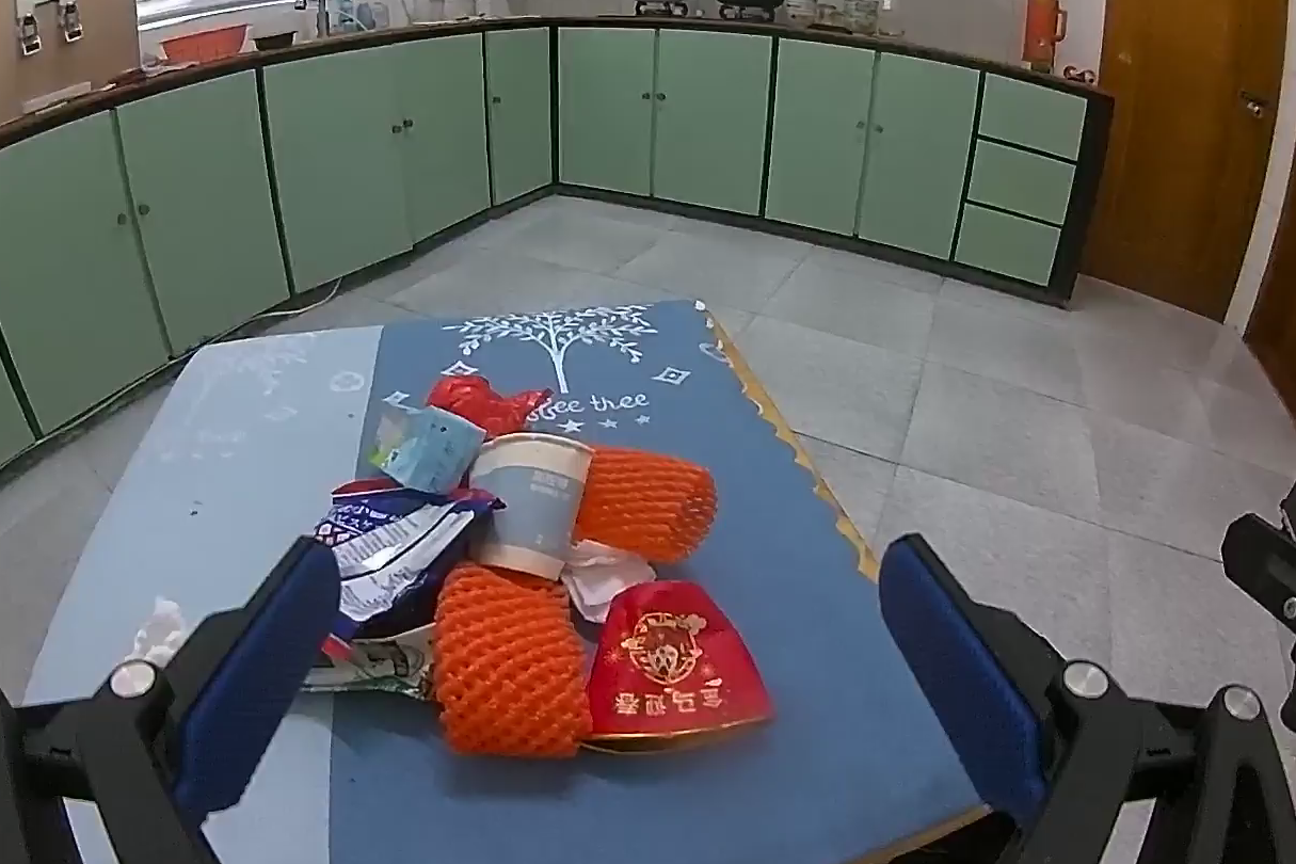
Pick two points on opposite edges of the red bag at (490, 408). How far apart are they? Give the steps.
Actual span ≈ 7.5 cm
Opposite edges: (430, 393), (528, 418)
Span in pixels = sqrt((528 - 430)^2 + (418 - 393)^2) = 101 px
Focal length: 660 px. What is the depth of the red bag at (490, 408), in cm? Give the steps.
Depth = focal length * actual span / span in pixels = 660 * 7.5 / 101 = 49.0 cm
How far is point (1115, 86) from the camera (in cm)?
186.5
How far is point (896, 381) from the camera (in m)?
1.536
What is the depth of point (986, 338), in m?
1.738
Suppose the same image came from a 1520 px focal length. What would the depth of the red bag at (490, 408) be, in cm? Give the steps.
Depth = focal length * actual span / span in pixels = 1520 * 7.5 / 101 = 112.9 cm
